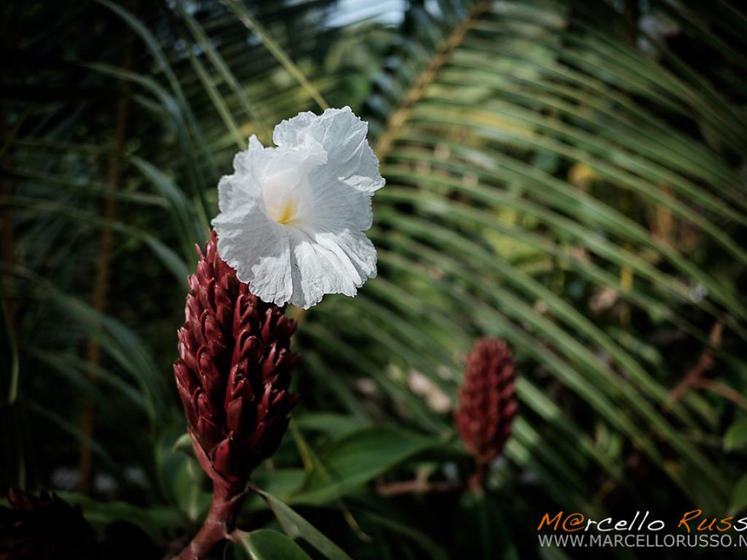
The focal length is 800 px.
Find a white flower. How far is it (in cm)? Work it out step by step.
Location: (302, 210)
Edges: (273, 302), (333, 110)
Size in the image = √((333 - 273)² + (302 - 110)²) = 201 px
True size ≈ 7.6 cm
Distance = focal length · true size / size in the image = 800 · 7.6 / 201 = 30.2 cm
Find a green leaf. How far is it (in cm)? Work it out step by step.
Location: (360, 461)
Edges: (294, 496), (415, 434)
Size in the image = √((415 - 294)² + (496 - 434)²) = 136 px
True size ≈ 7.7 cm
Distance = focal length · true size / size in the image = 800 · 7.7 / 136 = 45.3 cm
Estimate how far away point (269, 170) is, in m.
0.294
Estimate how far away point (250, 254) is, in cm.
28.8
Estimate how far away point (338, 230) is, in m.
0.309
